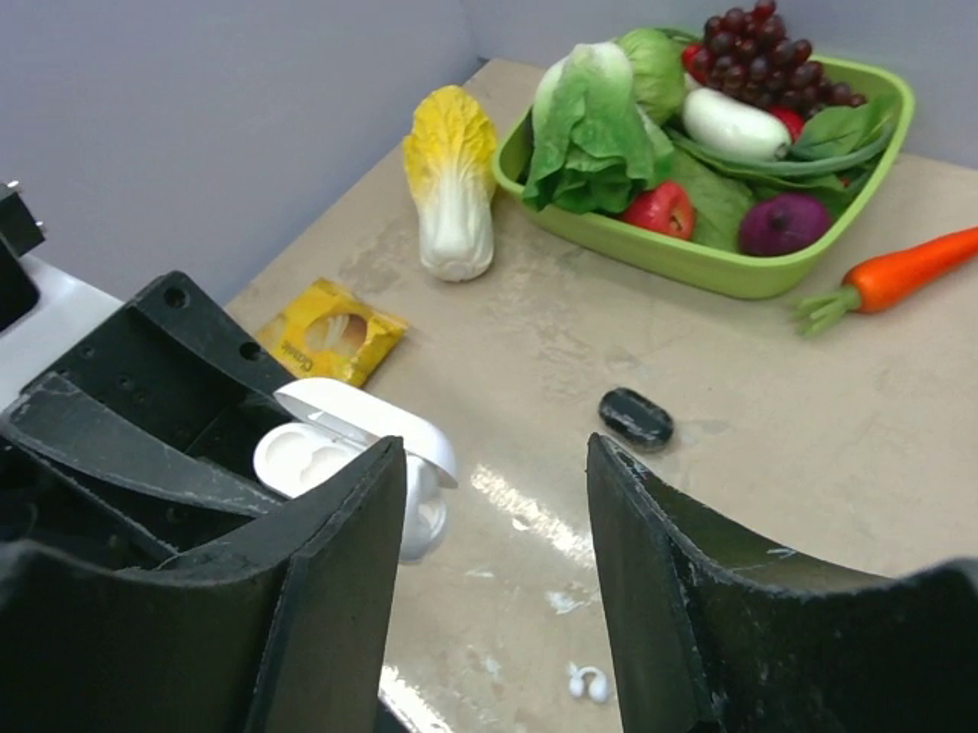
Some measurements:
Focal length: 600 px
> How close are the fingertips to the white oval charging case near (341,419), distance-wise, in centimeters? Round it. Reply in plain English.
The white oval charging case near (341,419) sits 6 cm from the gripper's fingertips.
